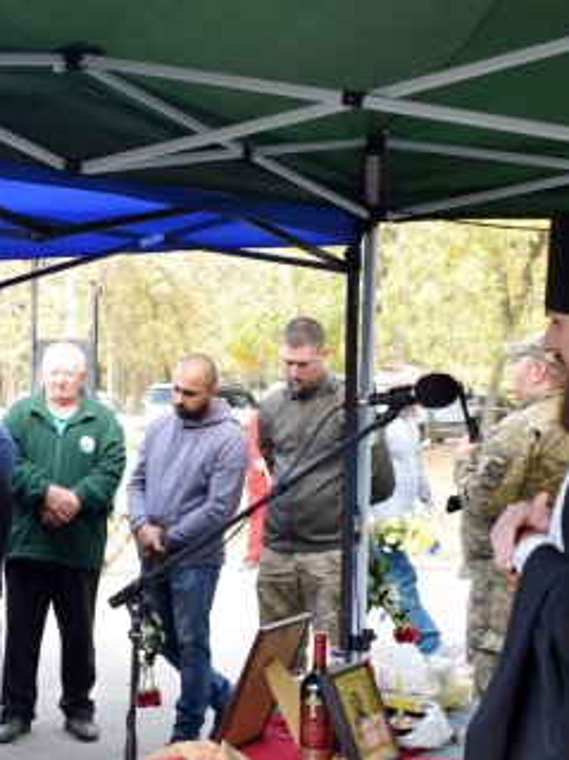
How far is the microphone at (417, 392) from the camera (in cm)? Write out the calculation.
Edges: (368, 397), (464, 392)
Real size across the view ~ 22.4 cm
Size in the image = sqrt((464 - 368)**2 + (397 - 392)**2) = 96 px
Focal length ~ 1340 px
Depth = focal length * real size / size in the image = 1340 * 22.4 / 96 = 312.7 cm
